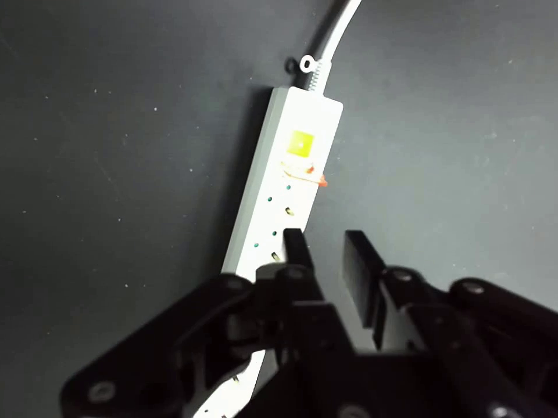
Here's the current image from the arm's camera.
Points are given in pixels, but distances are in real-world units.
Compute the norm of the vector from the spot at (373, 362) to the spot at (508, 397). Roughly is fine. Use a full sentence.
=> The straight-line distance between the spot at (373, 362) and the spot at (508, 397) is 1 in.
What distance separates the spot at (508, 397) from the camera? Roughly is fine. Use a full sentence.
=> The distance between the lens and the spot at (508, 397) is 3 in.
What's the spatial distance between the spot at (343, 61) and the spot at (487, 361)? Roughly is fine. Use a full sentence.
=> A string stretched from the spot at (343, 61) to the spot at (487, 361) would measure 13 in.
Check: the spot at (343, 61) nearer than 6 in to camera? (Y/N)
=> N
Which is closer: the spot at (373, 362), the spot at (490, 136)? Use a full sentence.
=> Out of the spot at (373, 362) and the spot at (490, 136), closest to the camera is the spot at (373, 362).
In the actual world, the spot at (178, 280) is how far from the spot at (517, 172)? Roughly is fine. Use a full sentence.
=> A string stretched from the spot at (178, 280) to the spot at (517, 172) would measure 15 in.
